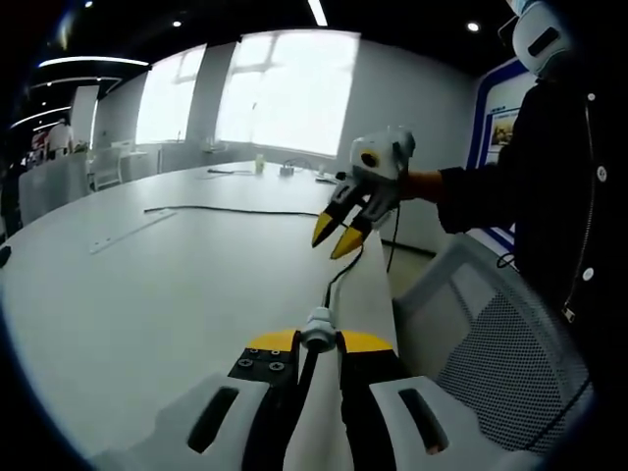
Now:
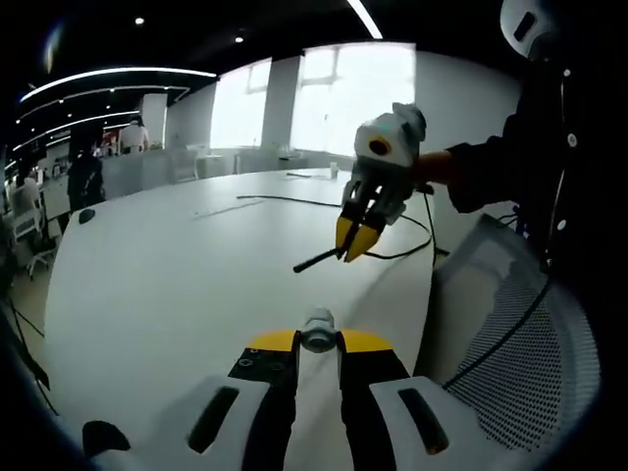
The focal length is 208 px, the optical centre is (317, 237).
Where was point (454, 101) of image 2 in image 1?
[394, 91]
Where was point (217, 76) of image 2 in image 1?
[149, 64]
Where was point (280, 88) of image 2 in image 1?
[210, 77]
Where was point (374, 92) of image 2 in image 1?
[308, 80]
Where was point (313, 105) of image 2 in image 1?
[242, 94]
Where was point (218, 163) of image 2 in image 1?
[142, 161]
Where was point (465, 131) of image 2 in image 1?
[403, 121]
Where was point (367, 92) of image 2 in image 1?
[301, 80]
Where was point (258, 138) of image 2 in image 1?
[183, 131]
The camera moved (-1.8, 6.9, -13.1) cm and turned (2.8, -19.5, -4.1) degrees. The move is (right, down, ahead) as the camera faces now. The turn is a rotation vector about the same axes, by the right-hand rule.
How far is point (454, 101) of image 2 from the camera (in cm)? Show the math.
In image 1: (394, 91)
Lens distortion: too large to triangulate
Estimated depth ≈ 162.7 cm
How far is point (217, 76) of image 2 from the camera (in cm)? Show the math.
In image 1: (149, 64)
Lens distortion: too large to triangulate
Estimated depth ≈ 324.3 cm
